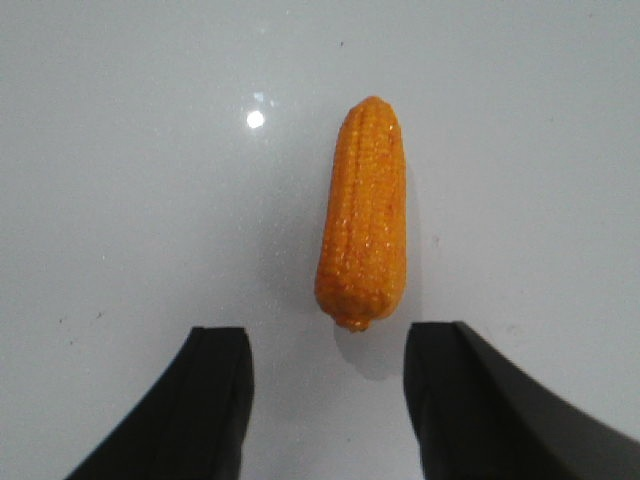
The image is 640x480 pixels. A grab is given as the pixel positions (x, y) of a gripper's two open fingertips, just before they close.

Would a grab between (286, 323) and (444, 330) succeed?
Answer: No

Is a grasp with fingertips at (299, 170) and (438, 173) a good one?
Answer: Yes

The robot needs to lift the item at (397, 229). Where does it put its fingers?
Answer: [[310, 204], [423, 217]]

